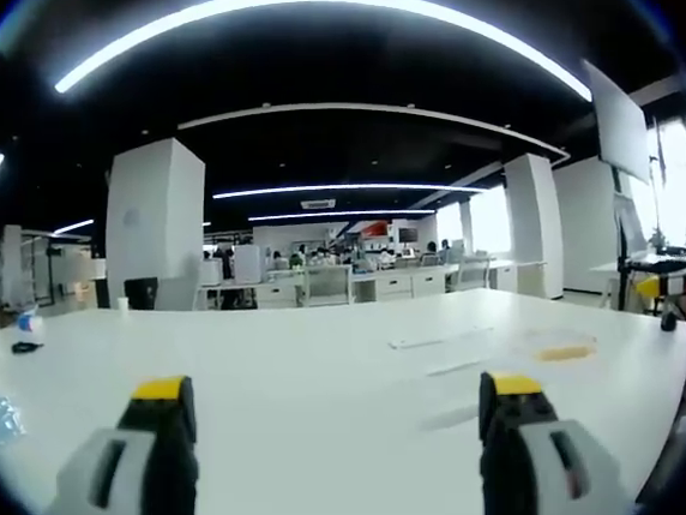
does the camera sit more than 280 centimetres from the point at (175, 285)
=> no
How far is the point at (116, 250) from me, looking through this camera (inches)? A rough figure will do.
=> About 87 inches from the camera.
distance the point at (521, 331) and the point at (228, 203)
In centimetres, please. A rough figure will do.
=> Around 553 centimetres.
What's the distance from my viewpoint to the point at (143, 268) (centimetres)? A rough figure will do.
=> The camera is 227 centimetres from the point at (143, 268).
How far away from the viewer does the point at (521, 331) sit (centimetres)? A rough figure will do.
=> It's roughly 52 centimetres from the lens.
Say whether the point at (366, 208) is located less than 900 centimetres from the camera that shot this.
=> yes
